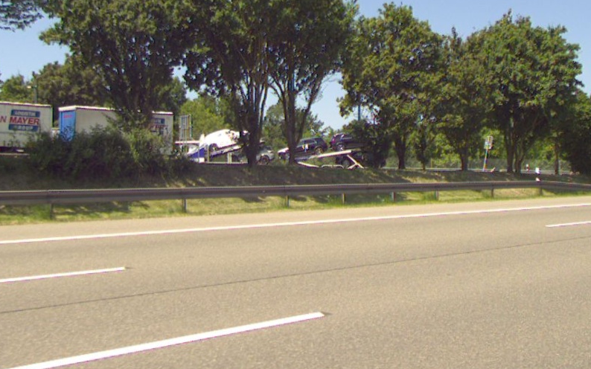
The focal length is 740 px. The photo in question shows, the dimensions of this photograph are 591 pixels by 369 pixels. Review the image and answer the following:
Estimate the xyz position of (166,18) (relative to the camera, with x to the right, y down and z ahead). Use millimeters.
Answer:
(-5068, -6247, 28389)

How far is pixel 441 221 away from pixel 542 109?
95.0ft

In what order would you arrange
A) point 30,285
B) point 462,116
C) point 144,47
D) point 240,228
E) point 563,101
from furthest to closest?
1. point 563,101
2. point 462,116
3. point 144,47
4. point 240,228
5. point 30,285

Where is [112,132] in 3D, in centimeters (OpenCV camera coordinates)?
(-677, -187, 2680)

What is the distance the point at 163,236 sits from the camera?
1395 cm

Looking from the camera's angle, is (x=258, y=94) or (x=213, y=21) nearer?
(x=213, y=21)

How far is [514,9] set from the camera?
51959 mm

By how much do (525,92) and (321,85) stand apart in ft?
46.6

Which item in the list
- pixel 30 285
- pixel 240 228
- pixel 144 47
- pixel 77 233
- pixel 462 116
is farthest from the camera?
pixel 462 116

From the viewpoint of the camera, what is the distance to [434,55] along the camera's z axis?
41.8 meters

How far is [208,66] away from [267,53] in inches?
160

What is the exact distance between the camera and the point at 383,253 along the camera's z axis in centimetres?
1203

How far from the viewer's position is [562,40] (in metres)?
45.5

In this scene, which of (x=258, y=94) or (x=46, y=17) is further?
(x=258, y=94)

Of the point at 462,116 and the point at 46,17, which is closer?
the point at 46,17

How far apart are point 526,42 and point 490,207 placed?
23.2m

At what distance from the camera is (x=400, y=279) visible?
9.40 metres

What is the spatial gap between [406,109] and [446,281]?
31.2 meters

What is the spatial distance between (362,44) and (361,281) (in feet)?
92.4

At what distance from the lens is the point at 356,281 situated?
9.24m

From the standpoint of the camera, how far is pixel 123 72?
29.7 m

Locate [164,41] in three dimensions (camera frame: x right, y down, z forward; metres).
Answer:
(-5.39, -5.64, 29.74)

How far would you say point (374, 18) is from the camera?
4223cm
